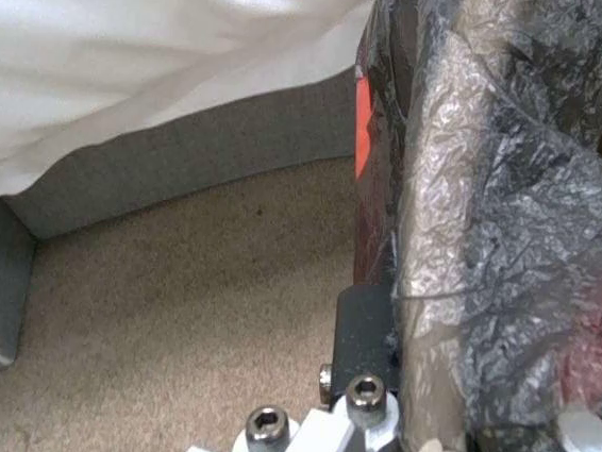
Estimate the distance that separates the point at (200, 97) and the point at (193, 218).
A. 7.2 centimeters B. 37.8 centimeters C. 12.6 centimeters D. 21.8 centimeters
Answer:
D. 21.8 centimeters
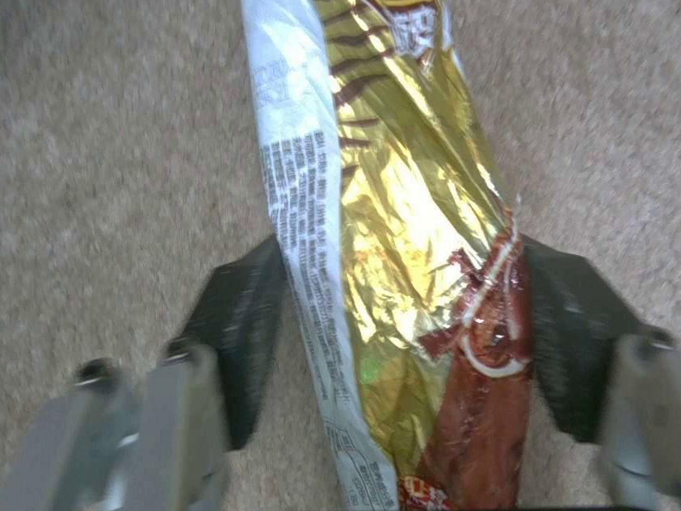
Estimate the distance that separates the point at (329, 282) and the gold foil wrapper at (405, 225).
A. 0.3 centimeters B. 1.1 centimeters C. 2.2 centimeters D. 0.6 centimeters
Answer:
C. 2.2 centimeters
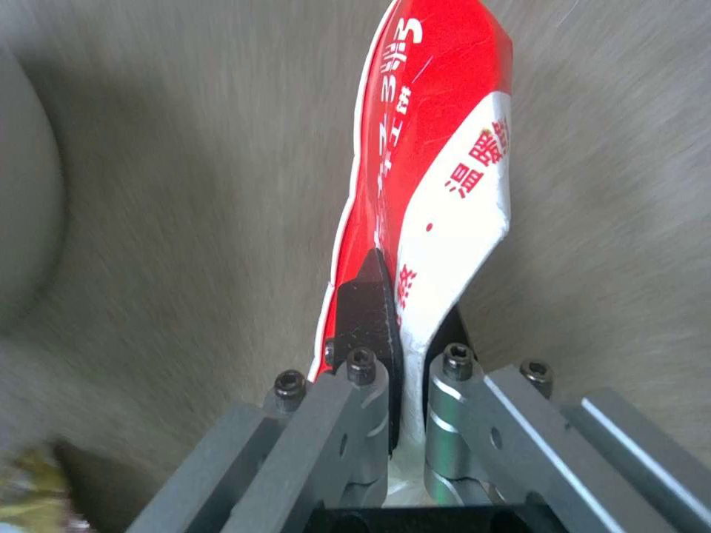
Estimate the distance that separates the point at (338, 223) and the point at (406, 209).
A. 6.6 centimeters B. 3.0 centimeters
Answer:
A. 6.6 centimeters
